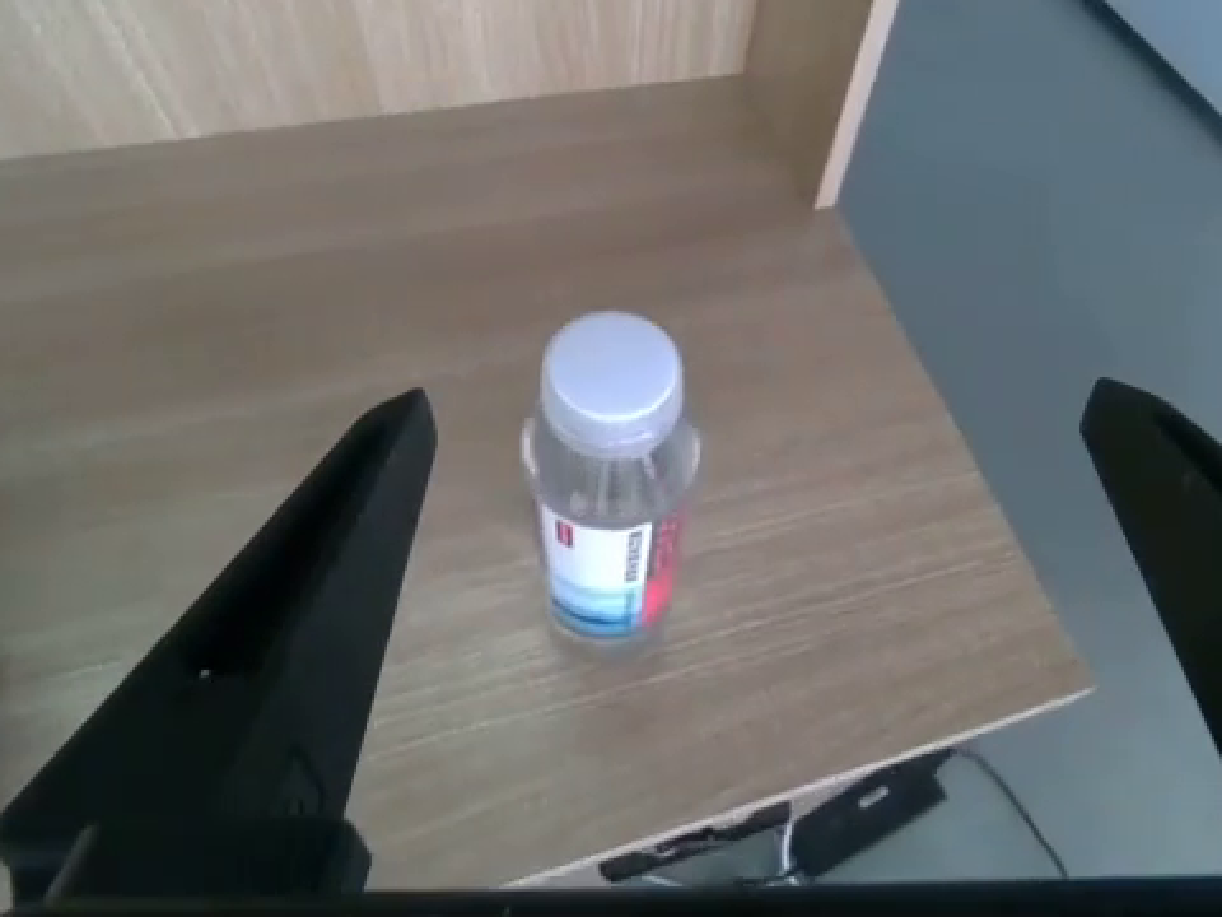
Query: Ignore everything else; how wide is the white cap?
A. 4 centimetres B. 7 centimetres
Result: A. 4 centimetres
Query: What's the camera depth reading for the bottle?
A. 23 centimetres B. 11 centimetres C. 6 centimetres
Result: A. 23 centimetres
